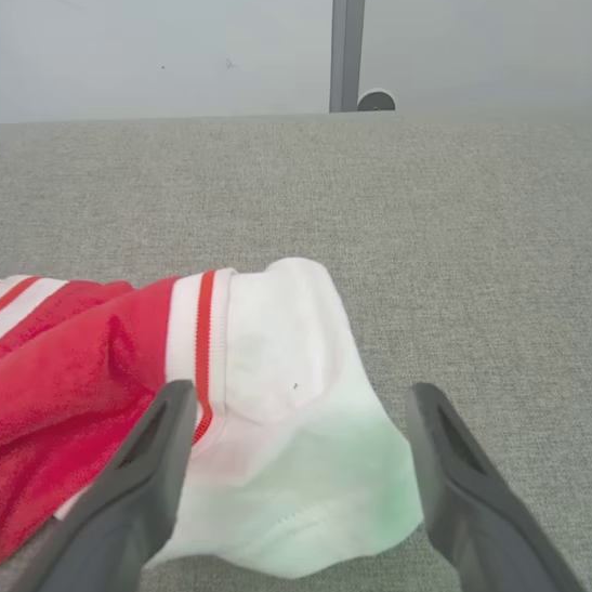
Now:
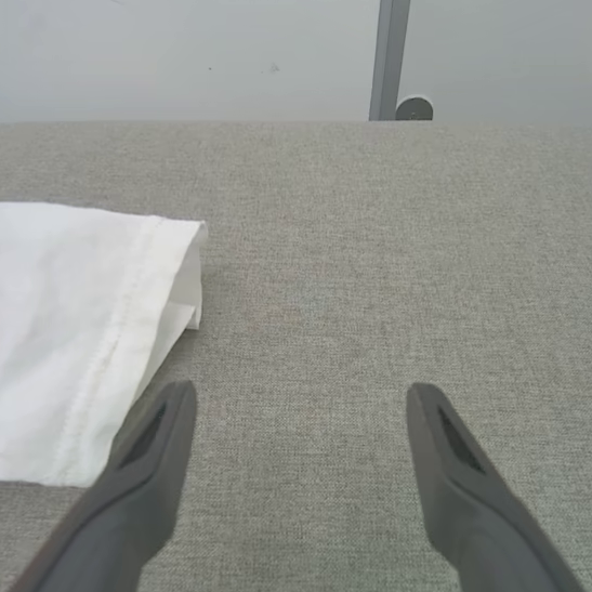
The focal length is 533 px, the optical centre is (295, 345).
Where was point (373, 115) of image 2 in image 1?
[333, 108]
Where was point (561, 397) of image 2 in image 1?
[523, 385]
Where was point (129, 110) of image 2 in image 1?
[82, 114]
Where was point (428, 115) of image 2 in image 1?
[388, 107]
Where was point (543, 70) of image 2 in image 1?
[503, 60]
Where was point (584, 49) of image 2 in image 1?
[543, 37]
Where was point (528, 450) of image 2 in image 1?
[490, 443]
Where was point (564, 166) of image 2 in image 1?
[522, 149]
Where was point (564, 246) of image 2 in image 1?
[524, 229]
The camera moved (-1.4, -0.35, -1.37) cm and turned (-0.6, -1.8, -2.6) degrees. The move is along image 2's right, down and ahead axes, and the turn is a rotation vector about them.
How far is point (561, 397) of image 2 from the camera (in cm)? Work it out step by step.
Match in image 1: (523, 385)
Lens distortion: small
With the camera's turn undone = (523, 385) rotated by (0.6, 1.8, 2.6) degrees = (541, 391)
Parallax in x = 541 - 561 = -20 px
Pixels from centre = 541 - 295 = 246 px
Depth = (focal length × move right - pixels from centre × move ahead) / parallax = (533 × (-1.4) - 246 × (-1.37)) / (-20) = (-746.2 - (-337.02)) / (-20) = -409.18 / (-20) = 20.5 cm
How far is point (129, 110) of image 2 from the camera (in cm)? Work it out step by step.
Match in image 1: (82, 114)
Lens distortion: small
With the camera's turn undone = (82, 114) rotated by (0.6, 1.8, 2.6) degrees = (111, 101)
Parallax in x = 111 - 129 = -18 px
Pixels from centre = 111 - 295 = -184 px
Depth = (focal length × move right - pixels from centre × move ahead) / parallax = (533 × (-1.4) - (-184) × (-1.37)) / (-18) = (-746.2 - 252.08) / (-18) = -998.28 / (-18) = 55.5 cm
